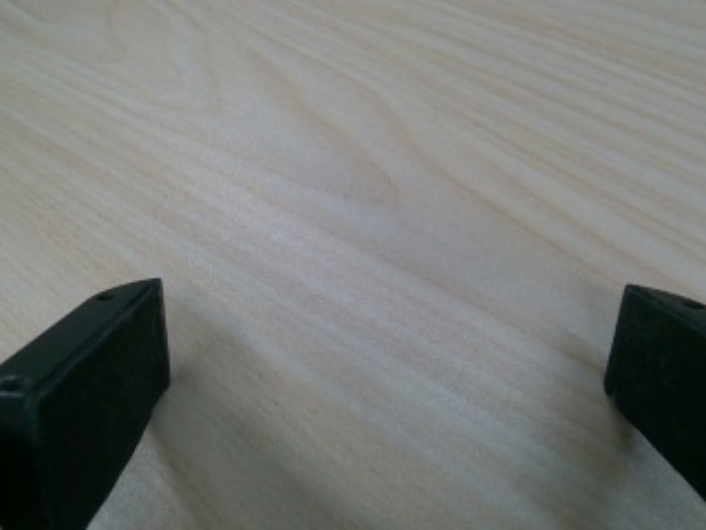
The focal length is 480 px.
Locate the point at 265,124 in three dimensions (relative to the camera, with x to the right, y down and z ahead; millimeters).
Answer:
(-24, -38, 130)

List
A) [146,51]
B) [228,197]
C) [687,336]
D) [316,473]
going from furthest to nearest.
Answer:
[146,51] > [228,197] > [316,473] > [687,336]

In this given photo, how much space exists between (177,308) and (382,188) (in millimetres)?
57

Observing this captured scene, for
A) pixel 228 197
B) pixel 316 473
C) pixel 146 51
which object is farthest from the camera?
pixel 146 51

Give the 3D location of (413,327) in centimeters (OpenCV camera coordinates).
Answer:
(1.3, 1.4, 10.4)

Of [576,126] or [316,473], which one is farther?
[576,126]

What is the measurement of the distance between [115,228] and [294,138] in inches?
1.99

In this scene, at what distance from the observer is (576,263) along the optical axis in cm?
11.2

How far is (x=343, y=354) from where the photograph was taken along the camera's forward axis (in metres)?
0.101

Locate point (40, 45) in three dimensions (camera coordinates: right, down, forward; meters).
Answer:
(-0.096, -0.068, 0.143)

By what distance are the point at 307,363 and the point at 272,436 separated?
0.052 ft

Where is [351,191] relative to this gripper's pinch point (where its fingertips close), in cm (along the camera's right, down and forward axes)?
(-0.6, -2.5, 0.8)

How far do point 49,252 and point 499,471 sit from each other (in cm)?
10.9

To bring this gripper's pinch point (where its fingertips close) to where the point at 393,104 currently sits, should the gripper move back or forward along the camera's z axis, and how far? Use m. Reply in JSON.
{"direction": "forward", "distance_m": 0.022}

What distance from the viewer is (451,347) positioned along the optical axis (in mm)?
102

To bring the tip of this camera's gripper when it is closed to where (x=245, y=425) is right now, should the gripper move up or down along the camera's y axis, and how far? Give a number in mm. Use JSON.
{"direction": "down", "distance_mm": 25}

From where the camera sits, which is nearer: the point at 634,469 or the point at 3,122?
the point at 634,469

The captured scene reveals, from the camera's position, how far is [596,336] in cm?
10.4

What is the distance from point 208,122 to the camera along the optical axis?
0.130 m

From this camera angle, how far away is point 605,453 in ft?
0.304

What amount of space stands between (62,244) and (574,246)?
0.121m

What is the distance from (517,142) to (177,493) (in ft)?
0.376

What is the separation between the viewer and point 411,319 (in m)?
0.105

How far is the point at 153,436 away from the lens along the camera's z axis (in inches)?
3.64

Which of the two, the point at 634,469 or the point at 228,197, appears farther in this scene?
the point at 228,197

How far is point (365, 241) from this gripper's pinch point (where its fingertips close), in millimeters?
12

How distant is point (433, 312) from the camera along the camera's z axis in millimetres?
105
